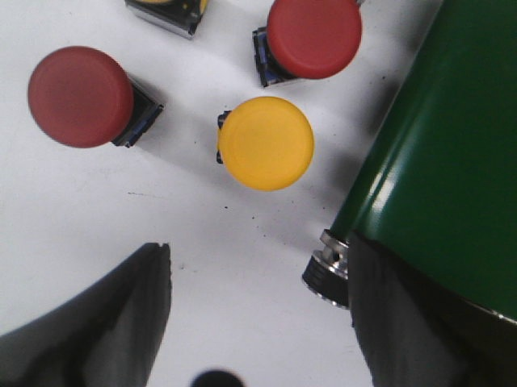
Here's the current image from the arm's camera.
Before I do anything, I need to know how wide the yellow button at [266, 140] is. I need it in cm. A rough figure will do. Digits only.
4
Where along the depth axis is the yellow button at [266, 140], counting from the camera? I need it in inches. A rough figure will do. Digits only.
6
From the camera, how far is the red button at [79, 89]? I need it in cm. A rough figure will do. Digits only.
15
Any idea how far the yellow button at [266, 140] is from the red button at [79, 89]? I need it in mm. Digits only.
73
